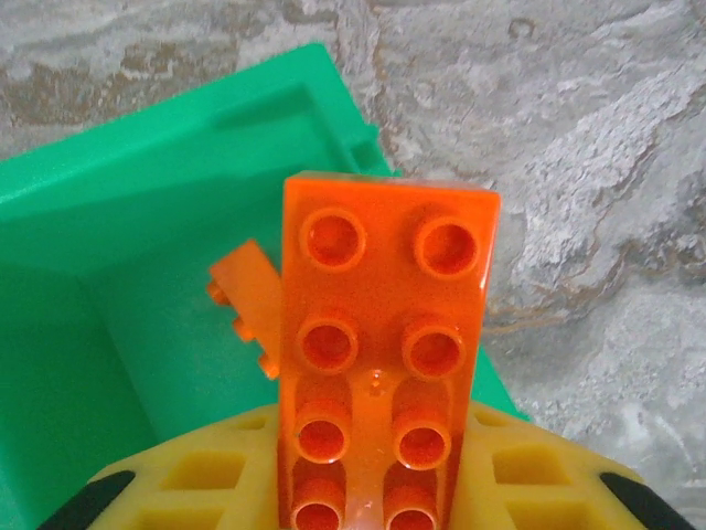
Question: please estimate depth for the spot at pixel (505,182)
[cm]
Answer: Looks like 20.2 centimeters.

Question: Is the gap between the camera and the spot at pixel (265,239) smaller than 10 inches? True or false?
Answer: true

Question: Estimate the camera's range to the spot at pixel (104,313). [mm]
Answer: About 168 millimeters from the camera.

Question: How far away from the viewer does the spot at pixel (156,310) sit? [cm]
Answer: The camera is 17.3 centimeters from the spot at pixel (156,310).

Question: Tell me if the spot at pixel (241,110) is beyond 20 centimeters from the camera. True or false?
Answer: false

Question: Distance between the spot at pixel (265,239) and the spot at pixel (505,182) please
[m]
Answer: My estimate is 0.113 meters.

